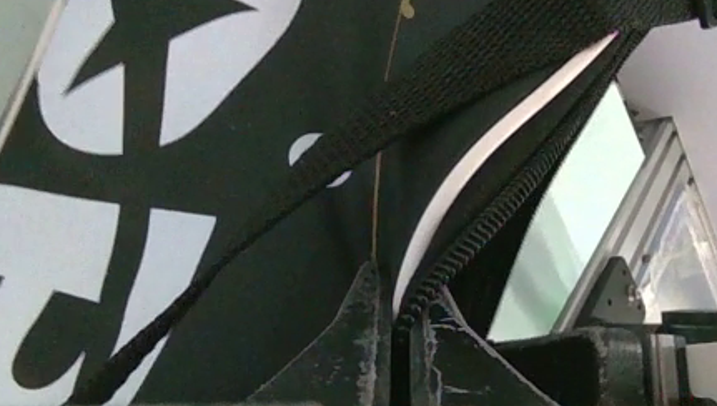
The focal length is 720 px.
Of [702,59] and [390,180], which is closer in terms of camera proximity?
[390,180]

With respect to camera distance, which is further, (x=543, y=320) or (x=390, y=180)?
(x=543, y=320)

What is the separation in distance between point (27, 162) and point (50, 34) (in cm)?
5.5

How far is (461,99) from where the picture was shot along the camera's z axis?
0.392 ft

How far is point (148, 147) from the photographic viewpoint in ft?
1.030

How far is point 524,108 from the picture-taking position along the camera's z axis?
0.119 m

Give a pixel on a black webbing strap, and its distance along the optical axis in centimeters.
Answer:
[506, 39], 12.0 centimeters

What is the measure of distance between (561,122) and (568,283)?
0.464 metres

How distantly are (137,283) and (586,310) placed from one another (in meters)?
0.388

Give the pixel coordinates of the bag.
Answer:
(207, 122)

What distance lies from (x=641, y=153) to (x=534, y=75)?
2.030ft

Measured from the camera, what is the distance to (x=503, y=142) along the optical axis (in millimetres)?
122

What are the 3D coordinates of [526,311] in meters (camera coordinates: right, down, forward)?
(0.124, 0.080, 0.520)

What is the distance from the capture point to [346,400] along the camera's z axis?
7.9 cm

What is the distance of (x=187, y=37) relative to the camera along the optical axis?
0.325 m

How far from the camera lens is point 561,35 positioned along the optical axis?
0.121 m

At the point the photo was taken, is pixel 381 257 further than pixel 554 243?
No

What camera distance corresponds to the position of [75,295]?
0.294 metres

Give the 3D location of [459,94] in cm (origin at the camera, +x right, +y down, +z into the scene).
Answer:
(1.7, -1.8, 11.9)
